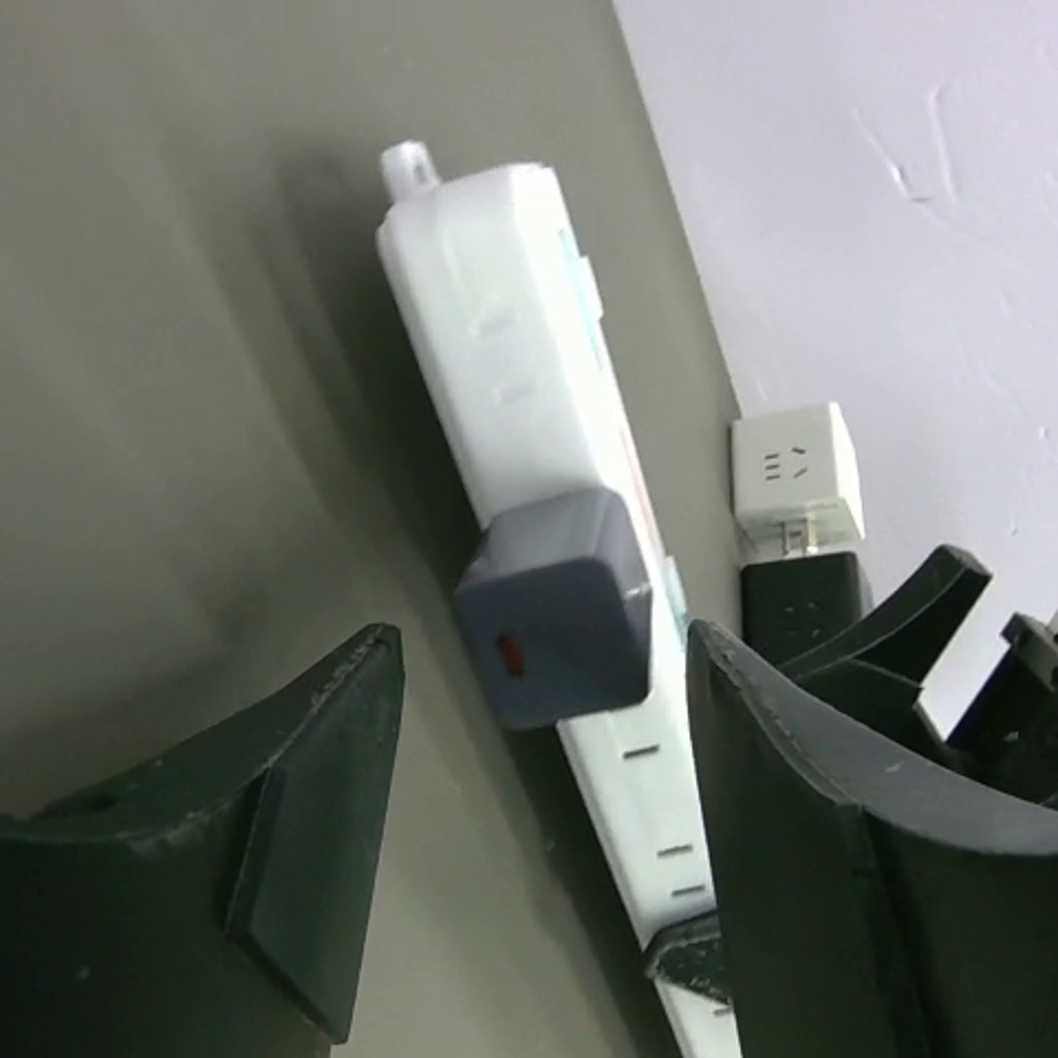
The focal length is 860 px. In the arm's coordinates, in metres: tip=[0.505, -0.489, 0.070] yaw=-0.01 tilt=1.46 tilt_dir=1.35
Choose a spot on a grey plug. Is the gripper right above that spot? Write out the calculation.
Grey plug: at (558, 607)
Going straight down, the gripper lands at: (541, 641)
Offset right in the image ≈ -0.009 m
Offset up in the image ≈ 0.002 m
Image right, in the arm's axes = (cos(yaw), sin(yaw)) = (cos(-0.01), sin(-0.01)) = (1.000, -0.010)
Image up, in the arm's axes = (-sin(yaw), cos(yaw)) = (0.010, 1.000)
Move = offset right · image right + offset up · image up = -0.009 · (1.000, -0.010) + 0.002 · (0.010, 1.000) = (-0.009, 0.002) m
New position = tip + move = (0.505, -0.489) + (-0.009, 0.002) = (0.496, -0.487) m
Length of the move = √((-0.009)² + 0.002²) = 0.009 m
Lined up (within 0.02 m)? 0.009 < 0.02, so yes
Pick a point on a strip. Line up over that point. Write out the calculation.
Strip: at (492, 331)
Going straight down, the gripper lands at: (541, 641)
Offset right in the image ≈ -0.021 m
Offset up in the image ≈ 0.052 m
Image right, in the arm's axes = (cos(yaw), sin(yaw)) = (cos(-0.01), sin(-0.01)) = (1.000, -0.010)
Image up, in the arm's axes = (-sin(yaw), cos(yaw)) = (0.010, 1.000)
Move = offset right · image right + offset up · image up = -0.021 · (1.000, -0.010) + 0.052 · (0.010, 1.000) = (-0.020, 0.052) m
New position = tip + move = (0.505, -0.489) + (-0.020, 0.052) = (0.485, -0.437) m
Length of the move = √((-0.020)² + 0.052²) = 0.056 m
Already lined up (within 0.02 m)? 0.056 ≥ 0.02, so no
